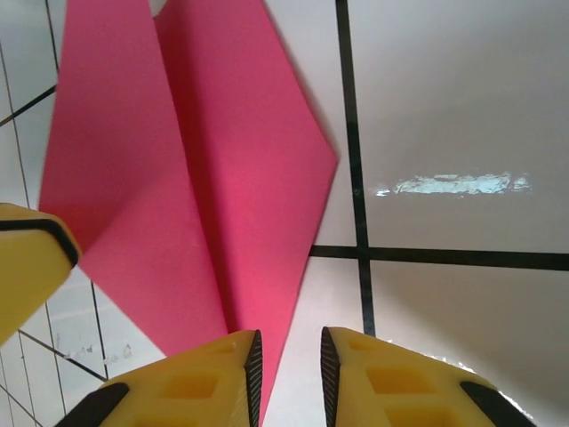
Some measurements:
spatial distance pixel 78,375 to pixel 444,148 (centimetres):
31.1
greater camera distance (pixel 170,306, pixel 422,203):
pixel 170,306
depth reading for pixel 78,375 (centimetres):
27.5
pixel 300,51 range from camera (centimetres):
11.1
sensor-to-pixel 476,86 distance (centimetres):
8.3
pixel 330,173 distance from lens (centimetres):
11.0
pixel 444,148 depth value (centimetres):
8.9
